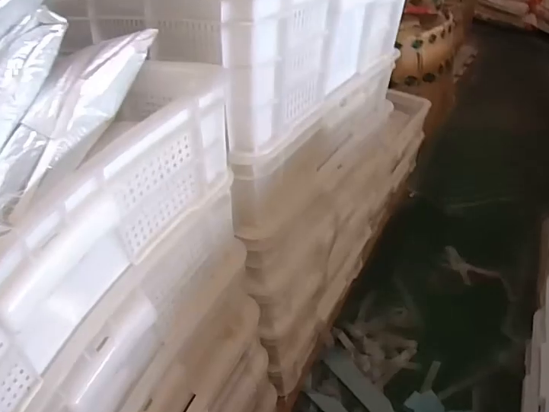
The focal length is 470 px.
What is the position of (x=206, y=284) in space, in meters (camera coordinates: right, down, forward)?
(-0.069, 0.073, 0.459)

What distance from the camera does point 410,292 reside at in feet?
3.756

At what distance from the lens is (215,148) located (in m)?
0.421

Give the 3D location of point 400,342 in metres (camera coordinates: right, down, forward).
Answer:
(0.285, 0.312, 1.013)

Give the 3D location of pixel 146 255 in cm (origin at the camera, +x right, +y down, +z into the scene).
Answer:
(-10.6, 3.5, 37.5)

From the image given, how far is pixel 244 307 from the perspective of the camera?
561 mm

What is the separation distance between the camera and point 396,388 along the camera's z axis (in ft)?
2.974

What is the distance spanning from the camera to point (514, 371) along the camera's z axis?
0.890 metres

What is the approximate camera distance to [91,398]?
332 mm

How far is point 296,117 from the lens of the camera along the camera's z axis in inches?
20.67

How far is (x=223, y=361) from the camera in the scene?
53.4cm

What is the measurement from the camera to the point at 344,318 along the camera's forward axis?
1.099 meters
